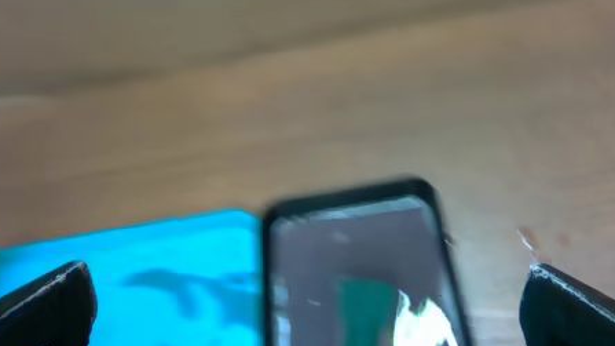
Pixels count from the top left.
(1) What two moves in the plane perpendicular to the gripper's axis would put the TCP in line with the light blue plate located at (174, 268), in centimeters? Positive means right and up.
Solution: -15.0, -28.5
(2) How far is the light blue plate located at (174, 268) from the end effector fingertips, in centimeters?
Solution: 45.0
